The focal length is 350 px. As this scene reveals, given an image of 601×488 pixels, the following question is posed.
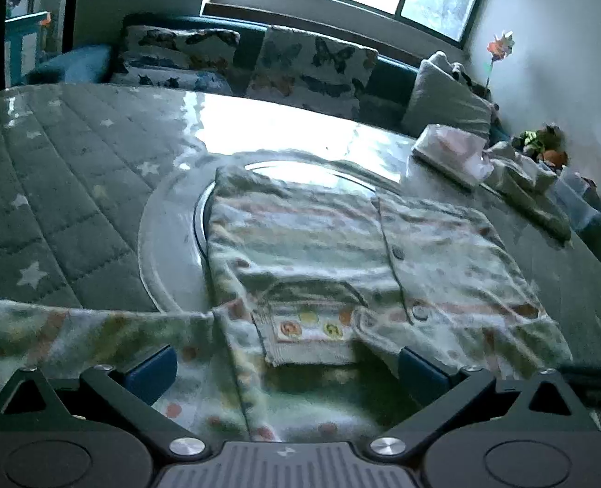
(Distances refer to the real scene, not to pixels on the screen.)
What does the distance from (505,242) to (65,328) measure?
0.478 m

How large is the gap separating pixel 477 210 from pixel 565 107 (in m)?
1.887

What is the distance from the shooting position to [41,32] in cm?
213.4

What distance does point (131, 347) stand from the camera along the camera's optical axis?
0.160 m

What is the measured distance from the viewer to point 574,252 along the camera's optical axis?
1.593 feet

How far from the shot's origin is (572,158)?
58.25 inches

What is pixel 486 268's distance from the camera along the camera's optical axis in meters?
0.324

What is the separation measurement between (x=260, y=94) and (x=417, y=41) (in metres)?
1.573

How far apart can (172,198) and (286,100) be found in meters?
1.544

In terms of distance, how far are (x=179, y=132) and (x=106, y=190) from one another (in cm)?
15.1

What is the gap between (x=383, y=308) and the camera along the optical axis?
247 mm

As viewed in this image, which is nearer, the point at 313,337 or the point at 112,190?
the point at 313,337

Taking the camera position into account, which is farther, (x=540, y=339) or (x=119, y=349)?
(x=540, y=339)

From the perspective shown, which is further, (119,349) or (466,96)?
(466,96)

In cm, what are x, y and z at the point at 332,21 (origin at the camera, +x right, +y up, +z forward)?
(24.7, 163.8, 214.8)

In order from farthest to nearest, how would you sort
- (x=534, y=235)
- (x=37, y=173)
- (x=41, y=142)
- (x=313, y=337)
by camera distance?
(x=534, y=235), (x=41, y=142), (x=37, y=173), (x=313, y=337)

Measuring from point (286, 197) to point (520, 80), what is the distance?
243.6 cm

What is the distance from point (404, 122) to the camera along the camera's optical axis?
72.16 inches

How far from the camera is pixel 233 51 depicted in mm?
1546

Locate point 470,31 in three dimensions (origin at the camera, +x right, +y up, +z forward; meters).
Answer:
(1.489, 1.876, 2.325)

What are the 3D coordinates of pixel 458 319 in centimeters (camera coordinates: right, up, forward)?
(12.8, -5.9, 25.5)

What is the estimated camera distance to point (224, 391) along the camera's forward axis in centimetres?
15.8

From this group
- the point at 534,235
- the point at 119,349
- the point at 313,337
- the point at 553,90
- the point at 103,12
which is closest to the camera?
the point at 119,349
